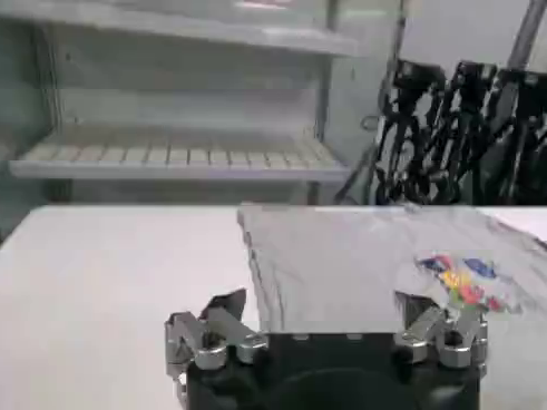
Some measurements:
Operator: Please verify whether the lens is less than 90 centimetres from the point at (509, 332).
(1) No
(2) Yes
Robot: (2)
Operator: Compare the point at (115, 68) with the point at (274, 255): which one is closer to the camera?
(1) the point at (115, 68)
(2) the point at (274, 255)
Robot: (2)
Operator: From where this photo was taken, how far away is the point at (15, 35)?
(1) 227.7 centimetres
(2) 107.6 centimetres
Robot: (2)
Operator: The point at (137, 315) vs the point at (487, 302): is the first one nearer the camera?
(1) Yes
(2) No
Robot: (1)
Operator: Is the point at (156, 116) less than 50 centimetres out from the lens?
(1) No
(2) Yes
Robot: (1)
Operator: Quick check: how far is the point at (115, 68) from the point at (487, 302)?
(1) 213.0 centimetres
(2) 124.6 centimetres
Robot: (2)
